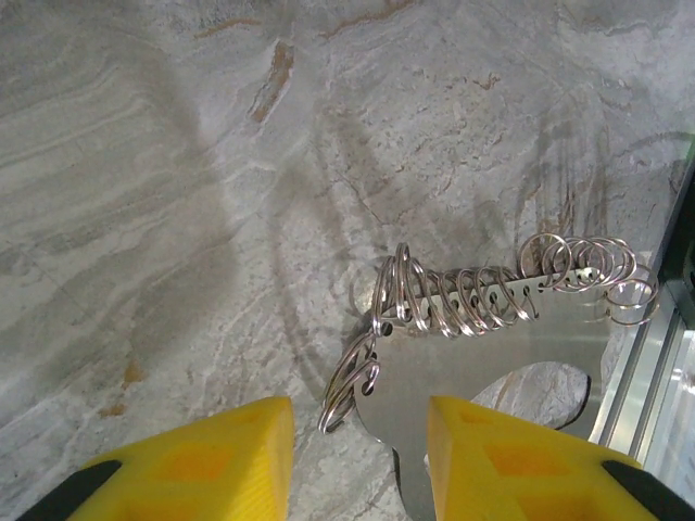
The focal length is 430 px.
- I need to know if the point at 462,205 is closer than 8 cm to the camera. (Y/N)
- N.
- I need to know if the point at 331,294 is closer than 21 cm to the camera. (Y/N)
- Y.
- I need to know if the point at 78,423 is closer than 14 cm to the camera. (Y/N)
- Y.
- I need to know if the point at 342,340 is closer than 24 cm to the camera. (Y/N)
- Y.
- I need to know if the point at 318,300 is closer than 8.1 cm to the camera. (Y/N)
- N.
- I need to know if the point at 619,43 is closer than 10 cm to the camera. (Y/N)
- N.
